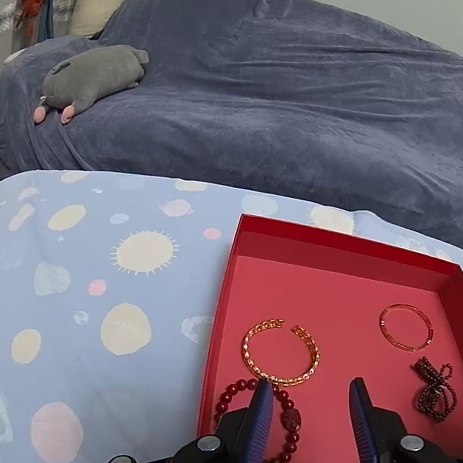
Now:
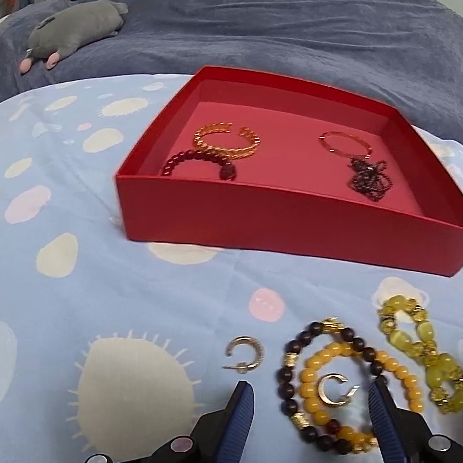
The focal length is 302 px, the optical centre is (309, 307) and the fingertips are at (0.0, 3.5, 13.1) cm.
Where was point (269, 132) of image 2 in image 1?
[322, 311]
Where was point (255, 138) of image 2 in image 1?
[314, 348]
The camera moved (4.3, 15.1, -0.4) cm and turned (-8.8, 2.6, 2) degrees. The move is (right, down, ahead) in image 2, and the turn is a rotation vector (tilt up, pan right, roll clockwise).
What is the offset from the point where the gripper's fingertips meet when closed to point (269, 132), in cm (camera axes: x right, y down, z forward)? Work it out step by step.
Same point in image 1: (322, 311)
Lens distortion: too large to triangulate
Depth by eye: about 27.1 cm
Right of the camera: about -4.1 cm
Down from the camera: about -18.1 cm
Offset = (right, down, depth) - fingertips = (-4.1, -18.1, 27.1) - (0.0, 3.5, 13.1) = (-4.1, -21.6, 14.0) cm
Between the fingers? no
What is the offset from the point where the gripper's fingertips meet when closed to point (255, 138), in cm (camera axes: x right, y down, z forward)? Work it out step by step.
Same point in image 1: (314, 348)
Lens distortion: too large to triangulate
Depth by eye: about 24.4 cm
Right of the camera: about -5.0 cm
Down from the camera: about -15.6 cm
Offset = (right, down, depth) - fingertips = (-5.0, -15.6, 24.4) - (0.0, 3.5, 13.1) = (-5.0, -19.1, 11.3) cm
Between the fingers? no
